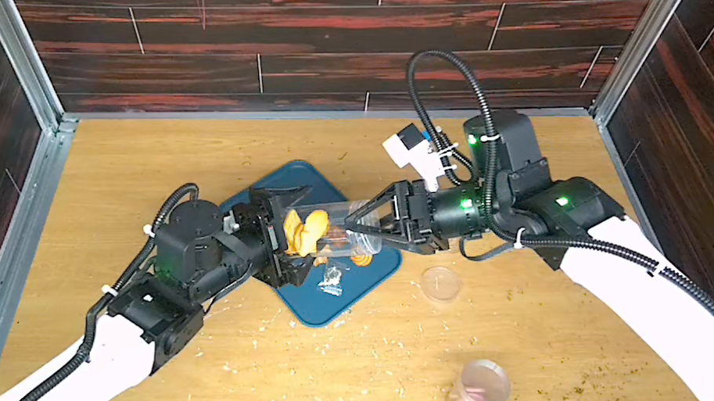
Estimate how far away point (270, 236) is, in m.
0.672
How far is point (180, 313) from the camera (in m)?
0.593
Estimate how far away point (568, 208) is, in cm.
53.7
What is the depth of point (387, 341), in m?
0.910
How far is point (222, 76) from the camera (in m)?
1.177
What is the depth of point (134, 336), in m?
0.553
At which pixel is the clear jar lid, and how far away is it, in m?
(440, 283), 0.973 m
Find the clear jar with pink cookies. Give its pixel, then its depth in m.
(483, 387), 0.825 m
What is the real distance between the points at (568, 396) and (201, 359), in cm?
55.9
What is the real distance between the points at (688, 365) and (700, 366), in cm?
1.1
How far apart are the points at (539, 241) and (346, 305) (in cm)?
45.8
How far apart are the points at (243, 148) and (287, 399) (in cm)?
50.9
